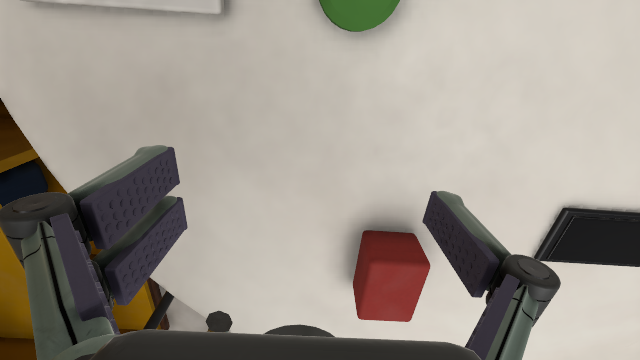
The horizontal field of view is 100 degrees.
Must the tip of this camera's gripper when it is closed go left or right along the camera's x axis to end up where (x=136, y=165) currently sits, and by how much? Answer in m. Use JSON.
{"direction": "left", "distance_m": 0.061}

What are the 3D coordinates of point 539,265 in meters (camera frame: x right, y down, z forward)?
(0.071, 0.027, 0.086)

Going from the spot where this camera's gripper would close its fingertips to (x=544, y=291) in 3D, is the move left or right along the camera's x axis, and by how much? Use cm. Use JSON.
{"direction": "right", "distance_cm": 7.3}

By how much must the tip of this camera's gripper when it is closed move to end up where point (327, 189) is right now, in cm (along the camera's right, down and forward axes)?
(1.5, 0.2, 18.5)

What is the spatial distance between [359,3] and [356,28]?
0.70 inches

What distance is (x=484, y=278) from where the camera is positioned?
0.09m

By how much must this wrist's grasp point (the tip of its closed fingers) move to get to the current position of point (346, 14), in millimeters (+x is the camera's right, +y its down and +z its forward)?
(28, -142, 83)

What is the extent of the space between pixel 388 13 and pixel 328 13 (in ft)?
0.16

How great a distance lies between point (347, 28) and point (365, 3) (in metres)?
0.02

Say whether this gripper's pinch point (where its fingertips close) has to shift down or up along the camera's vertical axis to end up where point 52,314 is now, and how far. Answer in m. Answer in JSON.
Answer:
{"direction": "down", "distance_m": 0.016}

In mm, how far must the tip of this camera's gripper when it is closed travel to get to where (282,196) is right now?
193

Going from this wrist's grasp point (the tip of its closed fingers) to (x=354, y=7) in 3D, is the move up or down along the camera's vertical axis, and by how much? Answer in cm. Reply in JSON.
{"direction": "up", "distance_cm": 14.6}

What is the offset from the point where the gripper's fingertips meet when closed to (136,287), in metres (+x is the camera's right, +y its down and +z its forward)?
(-0.063, 0.032, -0.032)

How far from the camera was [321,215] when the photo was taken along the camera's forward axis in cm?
33.4

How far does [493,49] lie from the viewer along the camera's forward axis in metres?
0.25

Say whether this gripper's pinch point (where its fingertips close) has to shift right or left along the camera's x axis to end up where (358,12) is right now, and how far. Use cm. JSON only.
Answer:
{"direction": "right", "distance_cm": 3.7}

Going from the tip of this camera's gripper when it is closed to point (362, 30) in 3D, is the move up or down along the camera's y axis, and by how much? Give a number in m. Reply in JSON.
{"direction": "up", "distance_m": 0.135}

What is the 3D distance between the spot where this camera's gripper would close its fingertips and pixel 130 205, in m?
0.07

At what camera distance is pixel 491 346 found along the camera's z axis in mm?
62

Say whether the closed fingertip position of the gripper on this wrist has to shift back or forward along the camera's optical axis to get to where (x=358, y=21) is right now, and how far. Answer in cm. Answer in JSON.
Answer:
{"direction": "forward", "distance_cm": 8.6}
